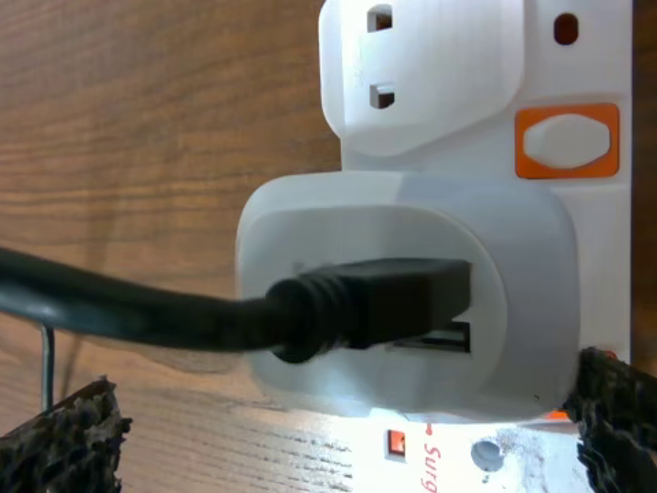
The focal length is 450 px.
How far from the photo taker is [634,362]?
11.2 cm

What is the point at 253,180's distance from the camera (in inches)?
6.29

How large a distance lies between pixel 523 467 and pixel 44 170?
0.750 ft

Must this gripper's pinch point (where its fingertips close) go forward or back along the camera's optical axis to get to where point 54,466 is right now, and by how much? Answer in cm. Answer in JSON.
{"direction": "back", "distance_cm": 1.9}

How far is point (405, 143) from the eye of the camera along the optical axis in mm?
103

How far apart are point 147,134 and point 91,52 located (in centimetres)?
5.0

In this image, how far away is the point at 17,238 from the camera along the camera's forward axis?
22.4 centimetres

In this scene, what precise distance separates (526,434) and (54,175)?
0.218 m

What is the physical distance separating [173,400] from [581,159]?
17.2 cm

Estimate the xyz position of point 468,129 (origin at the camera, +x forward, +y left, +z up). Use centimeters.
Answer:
(9.8, -3.1, 2.6)

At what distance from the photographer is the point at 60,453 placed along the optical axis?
0.254ft

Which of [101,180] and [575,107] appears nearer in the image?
[575,107]

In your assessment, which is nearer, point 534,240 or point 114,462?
point 534,240

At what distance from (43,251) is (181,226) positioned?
0.091m

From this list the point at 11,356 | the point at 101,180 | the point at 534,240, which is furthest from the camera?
the point at 11,356

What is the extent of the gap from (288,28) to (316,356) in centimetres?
13.5

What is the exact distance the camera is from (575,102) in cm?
9.2

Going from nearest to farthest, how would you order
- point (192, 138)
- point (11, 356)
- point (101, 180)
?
1. point (192, 138)
2. point (101, 180)
3. point (11, 356)

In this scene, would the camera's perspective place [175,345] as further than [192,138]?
No

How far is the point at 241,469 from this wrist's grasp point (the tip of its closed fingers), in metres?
0.099

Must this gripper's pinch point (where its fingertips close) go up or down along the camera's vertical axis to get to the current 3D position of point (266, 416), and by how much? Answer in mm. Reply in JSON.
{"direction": "down", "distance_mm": 29}

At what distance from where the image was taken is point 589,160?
93 millimetres

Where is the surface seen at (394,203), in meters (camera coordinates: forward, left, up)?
(0.076, -0.011, 0.007)

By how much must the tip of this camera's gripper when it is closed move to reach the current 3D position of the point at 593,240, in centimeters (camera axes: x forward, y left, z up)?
(0.0, -5.7, 3.6)

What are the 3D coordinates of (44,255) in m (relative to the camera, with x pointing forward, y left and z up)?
(0.215, 0.139, -0.004)

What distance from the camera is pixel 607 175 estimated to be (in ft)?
0.306

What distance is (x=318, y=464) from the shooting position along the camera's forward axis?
15.7 centimetres
